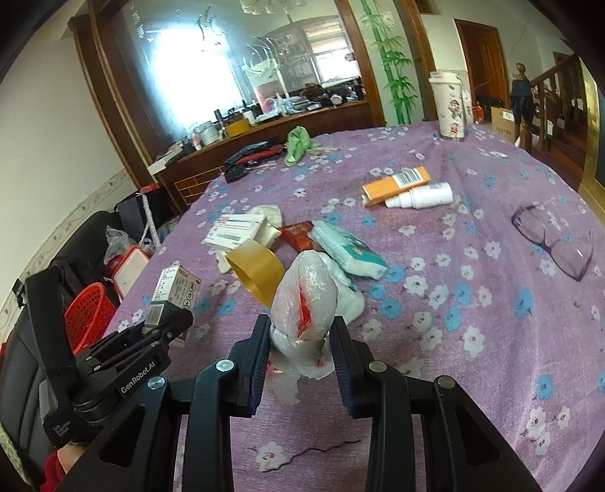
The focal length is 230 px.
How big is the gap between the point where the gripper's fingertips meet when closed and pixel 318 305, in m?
0.032

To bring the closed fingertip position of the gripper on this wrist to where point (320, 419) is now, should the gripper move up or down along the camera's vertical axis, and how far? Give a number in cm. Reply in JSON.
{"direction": "down", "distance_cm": 8.3}

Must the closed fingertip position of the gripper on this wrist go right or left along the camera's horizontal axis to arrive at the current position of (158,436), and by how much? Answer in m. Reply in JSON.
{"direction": "left", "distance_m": 0.041}

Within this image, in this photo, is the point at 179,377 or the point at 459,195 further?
the point at 459,195

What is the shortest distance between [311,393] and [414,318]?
0.108m

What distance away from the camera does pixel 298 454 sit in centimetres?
12.7

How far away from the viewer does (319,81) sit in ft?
2.602

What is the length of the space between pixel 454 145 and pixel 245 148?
613 millimetres

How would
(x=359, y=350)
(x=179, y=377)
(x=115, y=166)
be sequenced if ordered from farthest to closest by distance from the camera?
1. (x=115, y=166)
2. (x=179, y=377)
3. (x=359, y=350)

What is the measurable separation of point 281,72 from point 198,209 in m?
0.792

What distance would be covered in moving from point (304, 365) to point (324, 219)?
0.260m

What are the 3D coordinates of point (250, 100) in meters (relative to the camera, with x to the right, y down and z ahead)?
(-0.222, -0.757, 0.884)

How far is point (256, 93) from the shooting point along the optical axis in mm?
876

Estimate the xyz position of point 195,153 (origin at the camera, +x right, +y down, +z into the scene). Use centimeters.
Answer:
(-49.5, -52.2, 95.7)

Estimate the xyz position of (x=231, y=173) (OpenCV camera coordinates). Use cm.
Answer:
(-19.0, -25.3, 61.3)

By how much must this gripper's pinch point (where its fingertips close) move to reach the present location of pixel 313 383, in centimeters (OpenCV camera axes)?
(1.2, 6.3, 4.2)

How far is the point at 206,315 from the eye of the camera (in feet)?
0.867

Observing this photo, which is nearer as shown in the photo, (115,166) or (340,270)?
(340,270)

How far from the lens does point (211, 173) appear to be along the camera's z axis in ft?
3.383

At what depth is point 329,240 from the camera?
0.748 feet

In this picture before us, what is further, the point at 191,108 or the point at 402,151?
the point at 191,108

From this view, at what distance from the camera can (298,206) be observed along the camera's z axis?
386mm

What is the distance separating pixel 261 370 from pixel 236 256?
5.89 inches

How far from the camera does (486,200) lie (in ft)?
0.806

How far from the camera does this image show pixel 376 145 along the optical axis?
1.697 ft

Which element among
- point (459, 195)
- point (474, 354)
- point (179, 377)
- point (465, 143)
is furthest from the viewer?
point (465, 143)

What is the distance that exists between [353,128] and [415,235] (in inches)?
28.22
